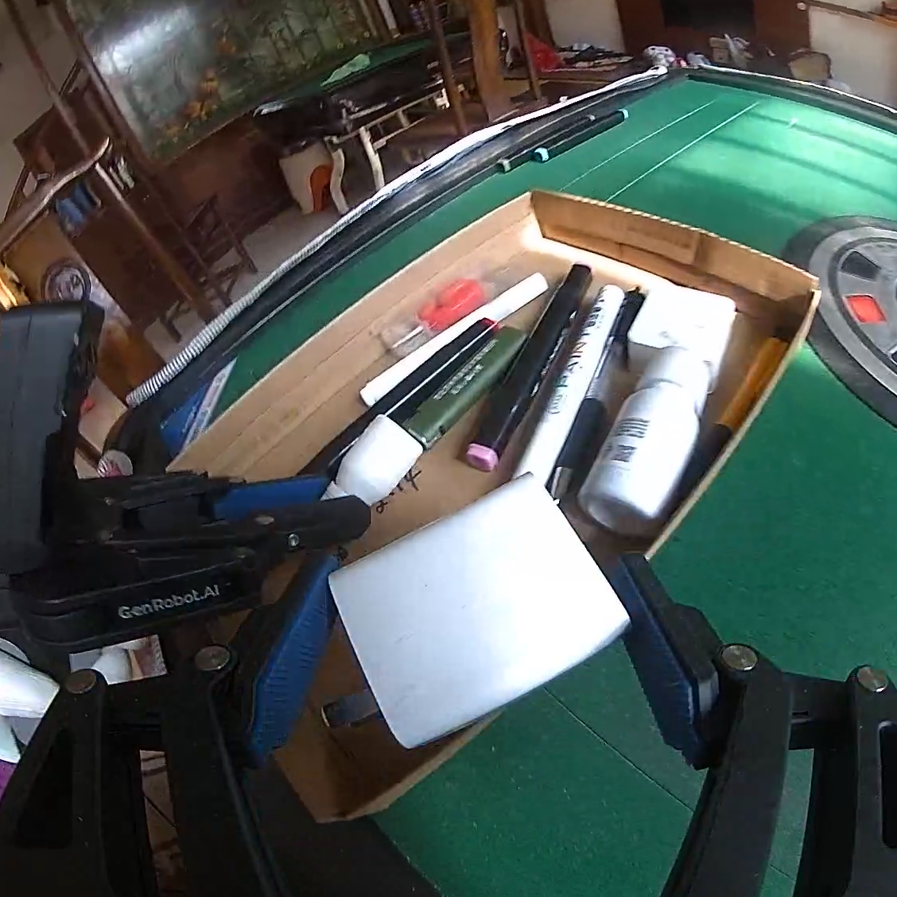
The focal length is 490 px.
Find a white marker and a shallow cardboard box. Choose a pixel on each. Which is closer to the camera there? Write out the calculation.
White marker: at (524, 293), depth ≈ 27.5 cm
Shallow cardboard box: at (347, 774), depth ≈ 14.4 cm
Comparison: 14.4 < 27.5
Answer: shallow cardboard box
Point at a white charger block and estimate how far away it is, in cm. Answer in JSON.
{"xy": [488, 601], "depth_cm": 9.8}
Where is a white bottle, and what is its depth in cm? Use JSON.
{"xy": [630, 487], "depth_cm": 16.2}
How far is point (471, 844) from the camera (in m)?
0.128
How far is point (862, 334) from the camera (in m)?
0.210
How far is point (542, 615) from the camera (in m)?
0.095
